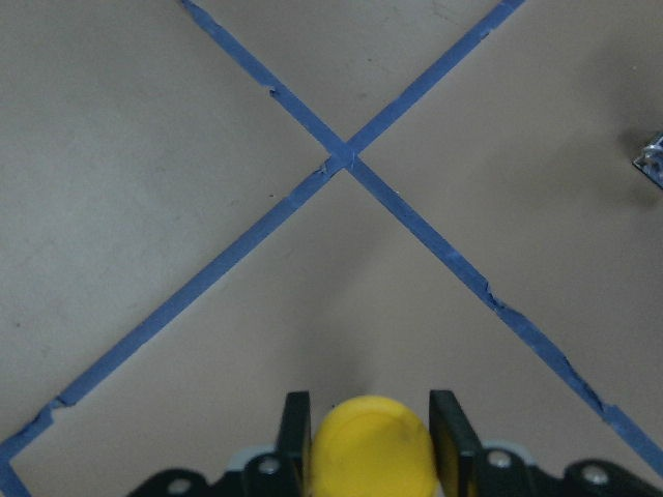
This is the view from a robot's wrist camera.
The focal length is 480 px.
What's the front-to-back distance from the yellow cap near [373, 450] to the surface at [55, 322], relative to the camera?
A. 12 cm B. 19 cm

A.

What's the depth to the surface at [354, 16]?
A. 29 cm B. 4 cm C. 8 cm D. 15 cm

A.

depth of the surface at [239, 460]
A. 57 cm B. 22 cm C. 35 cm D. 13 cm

B.

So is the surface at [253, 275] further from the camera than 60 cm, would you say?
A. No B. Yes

A.

